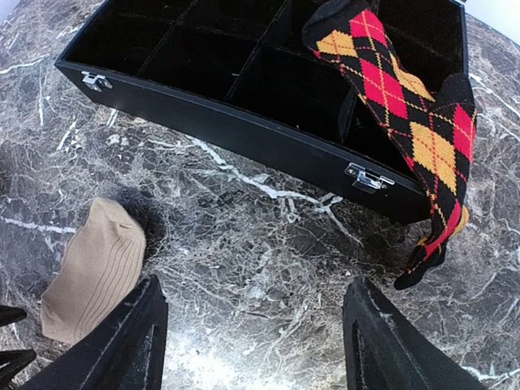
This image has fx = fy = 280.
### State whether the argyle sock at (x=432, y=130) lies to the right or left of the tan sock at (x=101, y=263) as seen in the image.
Right.

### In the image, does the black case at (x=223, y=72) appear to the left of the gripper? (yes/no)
Yes.

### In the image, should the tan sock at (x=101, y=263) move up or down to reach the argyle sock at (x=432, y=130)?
Up.

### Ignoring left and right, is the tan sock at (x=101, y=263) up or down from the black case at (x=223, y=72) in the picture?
Down.

